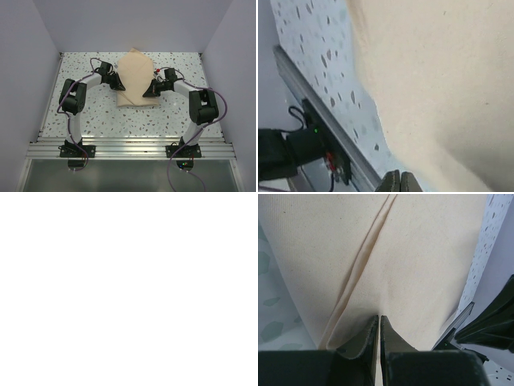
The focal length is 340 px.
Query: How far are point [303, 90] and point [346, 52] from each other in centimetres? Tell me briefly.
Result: Straight-line distance, point [303, 90] to point [346, 52]: 30.5 cm.
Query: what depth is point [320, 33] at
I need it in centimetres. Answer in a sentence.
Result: From where the picture was taken, point [320, 33] is about 47.9 cm away.
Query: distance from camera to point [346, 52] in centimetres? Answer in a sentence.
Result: The distance from the camera to point [346, 52] comes out to 41.4 cm.
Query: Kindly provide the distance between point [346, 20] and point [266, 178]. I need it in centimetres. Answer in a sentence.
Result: From point [346, 20] to point [266, 178] it is 31.8 cm.
